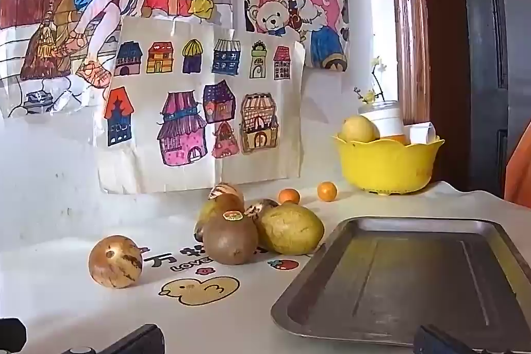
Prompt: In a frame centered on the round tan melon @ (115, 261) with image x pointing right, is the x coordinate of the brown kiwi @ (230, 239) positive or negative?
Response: positive

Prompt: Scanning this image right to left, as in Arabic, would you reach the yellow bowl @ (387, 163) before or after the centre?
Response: before

